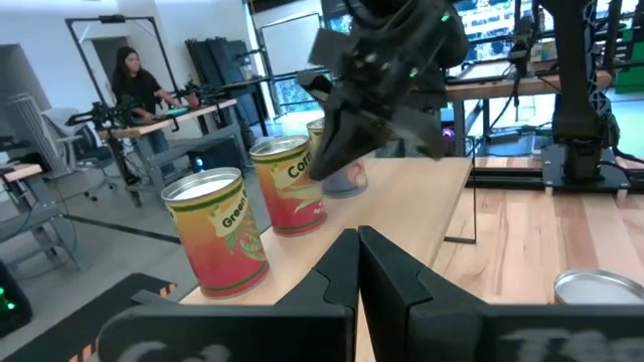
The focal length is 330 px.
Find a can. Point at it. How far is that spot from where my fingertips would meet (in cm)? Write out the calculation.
Where the fingertips would meet: at (355, 240), depth ≈ 11.0 cm
Can: at (206, 200), depth ≈ 25.5 cm
Forward = object depth − fingertip depth = 25.5 − 11.0 = 14.5 cm
Right of the fingertips ≈ -10.3 cm
Down from the fingertips ≈ -0.6 cm
Distance = √(forward² + right² + down²) = √(14.5² + (-10.3)² + (-0.6)²) = 17.8 cm
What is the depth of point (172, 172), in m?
3.420
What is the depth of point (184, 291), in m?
1.933
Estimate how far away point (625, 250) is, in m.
0.450
